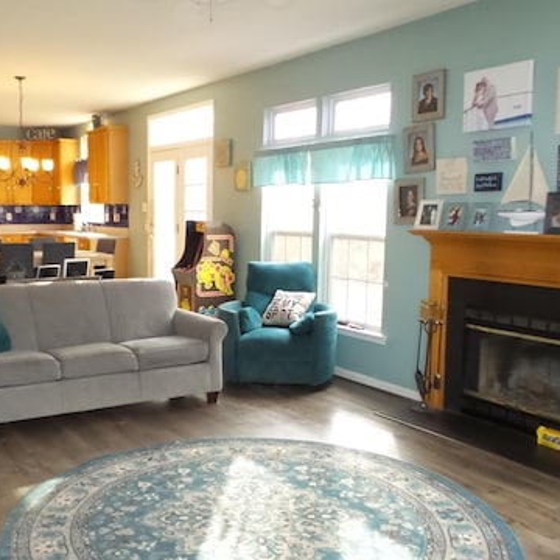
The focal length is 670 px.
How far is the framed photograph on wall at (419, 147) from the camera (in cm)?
513.7
